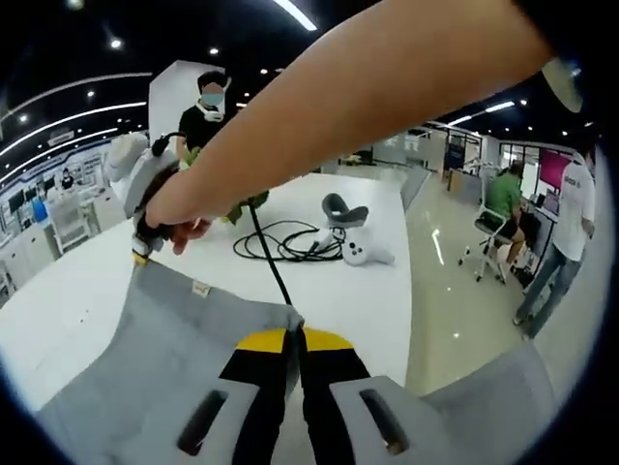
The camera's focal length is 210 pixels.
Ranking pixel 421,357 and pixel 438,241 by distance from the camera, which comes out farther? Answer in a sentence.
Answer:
Given pixel 421,357 and pixel 438,241, the farther one from the lens is pixel 438,241.
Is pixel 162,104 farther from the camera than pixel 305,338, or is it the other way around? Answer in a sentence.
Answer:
Of pixel 162,104 and pixel 305,338, the more remote from the camera is pixel 162,104.
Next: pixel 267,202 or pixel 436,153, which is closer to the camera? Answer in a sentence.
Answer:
Pixel 267,202 and pixel 436,153 differ in depth, and the closer of them is pixel 267,202.
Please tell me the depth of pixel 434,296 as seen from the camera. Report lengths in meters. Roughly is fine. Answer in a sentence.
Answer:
Along the camera's viewing axis, pixel 434,296 is 1.5 metres out.
